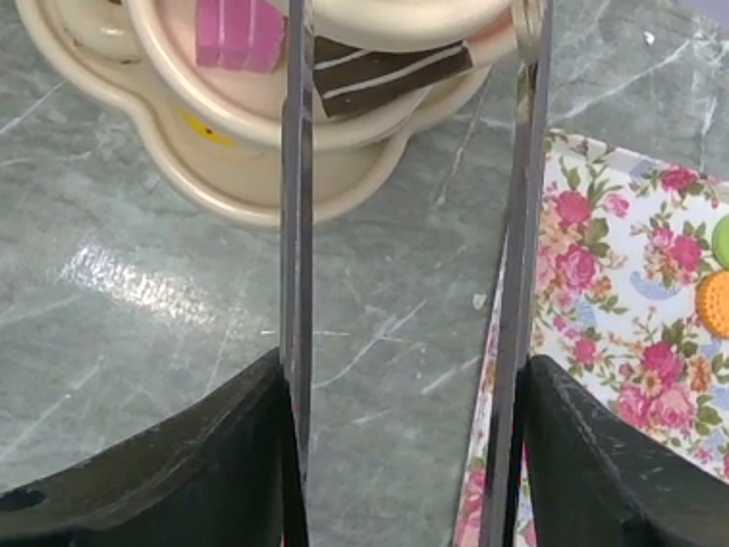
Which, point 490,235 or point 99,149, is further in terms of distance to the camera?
point 490,235

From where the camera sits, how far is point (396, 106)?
13.21 inches

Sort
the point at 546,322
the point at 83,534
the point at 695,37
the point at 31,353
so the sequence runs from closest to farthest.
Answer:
1. the point at 83,534
2. the point at 31,353
3. the point at 546,322
4. the point at 695,37

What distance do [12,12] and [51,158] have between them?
86mm

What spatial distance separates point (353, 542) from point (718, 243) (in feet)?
1.05

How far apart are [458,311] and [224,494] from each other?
15.05 inches

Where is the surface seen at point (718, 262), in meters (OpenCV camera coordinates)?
(0.252, -0.008, 0.514)

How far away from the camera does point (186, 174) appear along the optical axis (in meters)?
0.43

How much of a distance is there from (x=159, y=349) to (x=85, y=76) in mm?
155

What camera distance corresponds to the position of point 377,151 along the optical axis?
0.46 metres

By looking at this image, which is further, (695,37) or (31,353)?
(695,37)

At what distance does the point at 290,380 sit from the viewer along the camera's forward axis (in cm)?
14.0

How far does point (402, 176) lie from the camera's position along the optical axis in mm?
478

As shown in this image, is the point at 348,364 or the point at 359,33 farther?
the point at 348,364

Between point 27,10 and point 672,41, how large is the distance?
16.60 inches

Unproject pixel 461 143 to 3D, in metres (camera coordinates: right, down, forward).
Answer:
(0.064, -0.085, 0.489)

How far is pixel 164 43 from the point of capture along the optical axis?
31.4 cm

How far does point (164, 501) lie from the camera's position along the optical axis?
0.08 meters

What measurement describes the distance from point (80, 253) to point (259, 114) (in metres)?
0.17

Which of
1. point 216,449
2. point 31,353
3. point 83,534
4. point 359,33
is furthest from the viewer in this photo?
point 31,353

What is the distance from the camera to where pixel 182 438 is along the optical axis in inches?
3.92

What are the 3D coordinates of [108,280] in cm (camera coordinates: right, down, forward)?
(-14.1, 0.4, 43.6)

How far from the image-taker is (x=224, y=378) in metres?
0.44
